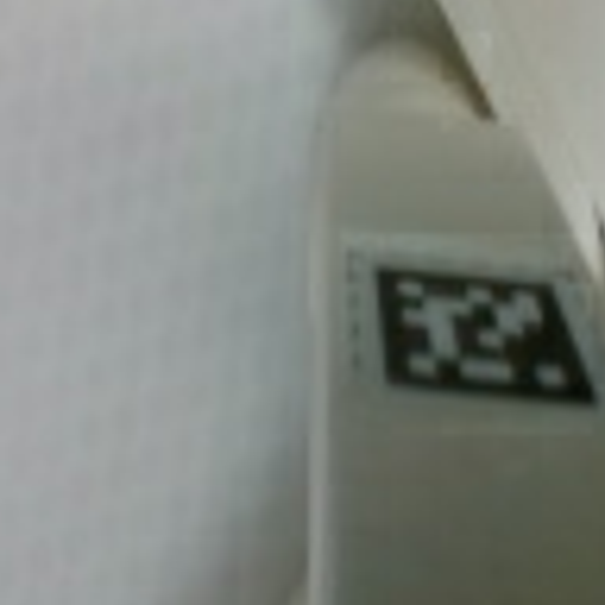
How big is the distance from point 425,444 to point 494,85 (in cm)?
7.3

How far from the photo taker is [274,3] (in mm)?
173

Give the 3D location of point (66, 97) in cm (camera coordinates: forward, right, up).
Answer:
(17.6, -4.0, 2.0)

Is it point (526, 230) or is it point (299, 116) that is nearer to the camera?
point (526, 230)

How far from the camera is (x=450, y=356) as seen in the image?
0.097 metres

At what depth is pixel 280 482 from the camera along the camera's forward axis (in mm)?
188

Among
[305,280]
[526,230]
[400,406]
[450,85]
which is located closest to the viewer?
[400,406]

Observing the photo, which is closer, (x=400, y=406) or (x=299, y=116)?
(x=400, y=406)

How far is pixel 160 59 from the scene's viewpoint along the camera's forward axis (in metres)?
0.175

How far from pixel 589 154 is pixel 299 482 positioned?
0.216ft

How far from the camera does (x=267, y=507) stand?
18.9 cm

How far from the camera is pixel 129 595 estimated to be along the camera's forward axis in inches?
7.58

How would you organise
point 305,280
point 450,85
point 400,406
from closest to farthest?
point 400,406, point 450,85, point 305,280

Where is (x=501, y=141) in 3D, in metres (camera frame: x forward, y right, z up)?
(0.142, 0.029, 0.013)

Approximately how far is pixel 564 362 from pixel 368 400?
2.1 centimetres

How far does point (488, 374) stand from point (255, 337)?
0.093m

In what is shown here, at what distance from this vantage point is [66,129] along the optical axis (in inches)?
6.98

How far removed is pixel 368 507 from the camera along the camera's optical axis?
3.08 inches

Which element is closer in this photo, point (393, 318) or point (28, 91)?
point (393, 318)

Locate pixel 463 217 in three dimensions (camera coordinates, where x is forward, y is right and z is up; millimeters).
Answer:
(123, 20, 6)

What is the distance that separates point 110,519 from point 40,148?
0.041 meters

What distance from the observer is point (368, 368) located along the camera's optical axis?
94mm
